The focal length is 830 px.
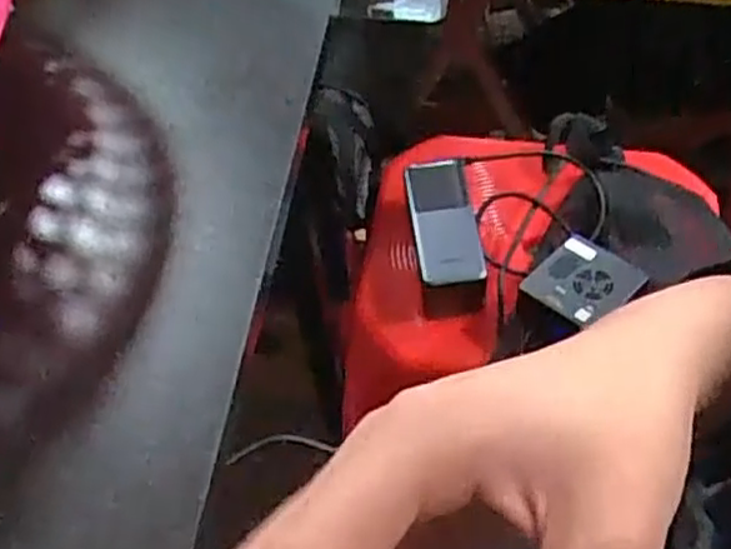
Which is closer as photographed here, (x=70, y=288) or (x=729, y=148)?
(x=70, y=288)

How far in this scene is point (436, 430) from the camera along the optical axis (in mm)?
167

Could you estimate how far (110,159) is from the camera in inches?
17.06

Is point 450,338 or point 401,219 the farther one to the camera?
point 401,219

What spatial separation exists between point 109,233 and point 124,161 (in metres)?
0.050

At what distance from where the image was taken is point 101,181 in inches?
16.74

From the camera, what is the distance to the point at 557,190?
0.744m

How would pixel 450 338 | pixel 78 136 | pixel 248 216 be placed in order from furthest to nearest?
pixel 248 216, pixel 450 338, pixel 78 136

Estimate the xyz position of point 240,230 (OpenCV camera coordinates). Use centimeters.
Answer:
(-14.7, -5.4, 100.6)

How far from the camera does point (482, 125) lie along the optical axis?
4.251 feet

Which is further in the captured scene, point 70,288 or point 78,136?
point 78,136

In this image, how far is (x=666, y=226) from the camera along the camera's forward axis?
708mm

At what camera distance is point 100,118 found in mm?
450

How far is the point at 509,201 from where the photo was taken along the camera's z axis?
2.372ft

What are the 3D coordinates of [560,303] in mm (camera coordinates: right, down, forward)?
(149, 22, 621)

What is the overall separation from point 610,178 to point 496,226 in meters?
0.113

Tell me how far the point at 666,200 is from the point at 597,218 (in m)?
0.074

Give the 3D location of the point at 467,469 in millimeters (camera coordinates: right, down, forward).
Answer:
(21, 39, 167)

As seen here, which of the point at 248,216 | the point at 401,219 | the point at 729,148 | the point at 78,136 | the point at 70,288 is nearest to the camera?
the point at 70,288

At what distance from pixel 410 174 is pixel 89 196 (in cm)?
34.1

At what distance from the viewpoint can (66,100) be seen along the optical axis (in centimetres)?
44.9

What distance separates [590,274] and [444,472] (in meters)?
0.500
